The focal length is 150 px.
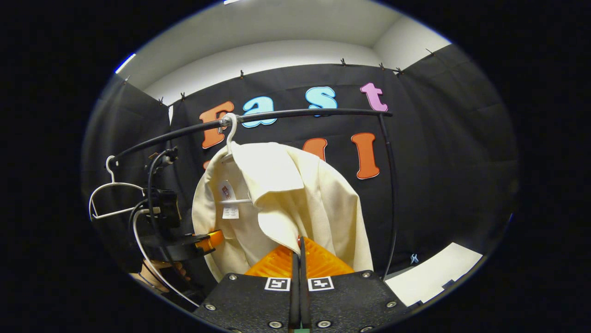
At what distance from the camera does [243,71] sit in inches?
35.71

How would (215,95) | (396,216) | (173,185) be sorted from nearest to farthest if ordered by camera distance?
(396,216) < (173,185) < (215,95)

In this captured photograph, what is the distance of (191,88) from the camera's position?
88.6 cm

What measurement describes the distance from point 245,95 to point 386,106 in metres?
1.038

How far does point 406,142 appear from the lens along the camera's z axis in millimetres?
832

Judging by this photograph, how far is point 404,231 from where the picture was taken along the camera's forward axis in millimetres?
855

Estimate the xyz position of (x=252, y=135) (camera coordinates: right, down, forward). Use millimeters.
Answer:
(-284, -250, 900)

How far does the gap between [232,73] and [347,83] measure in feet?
3.049

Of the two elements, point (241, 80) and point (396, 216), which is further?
point (241, 80)

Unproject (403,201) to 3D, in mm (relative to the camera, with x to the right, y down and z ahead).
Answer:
(781, 264, 847)

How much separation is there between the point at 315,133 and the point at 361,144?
11.99 inches

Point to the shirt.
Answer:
(295, 203)

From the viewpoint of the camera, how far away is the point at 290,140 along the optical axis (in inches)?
34.74

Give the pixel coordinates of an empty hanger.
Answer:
[108,199]

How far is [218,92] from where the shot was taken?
873mm

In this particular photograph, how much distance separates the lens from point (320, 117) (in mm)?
862

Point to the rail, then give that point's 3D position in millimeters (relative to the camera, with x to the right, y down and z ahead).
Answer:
[304, 113], at (20, -148, 320)

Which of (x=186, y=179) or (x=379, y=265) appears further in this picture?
(x=379, y=265)

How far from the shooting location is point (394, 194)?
0.371m

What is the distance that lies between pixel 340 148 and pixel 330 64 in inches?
31.46
